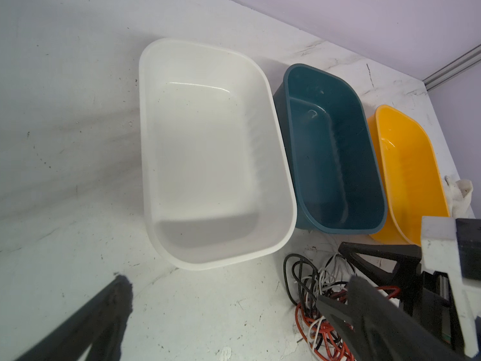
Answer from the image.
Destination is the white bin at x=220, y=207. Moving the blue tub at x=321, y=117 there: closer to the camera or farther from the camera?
Closer

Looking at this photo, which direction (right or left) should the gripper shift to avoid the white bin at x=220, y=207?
Right

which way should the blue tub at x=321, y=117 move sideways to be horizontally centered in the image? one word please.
Left

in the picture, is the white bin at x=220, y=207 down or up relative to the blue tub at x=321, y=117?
Down

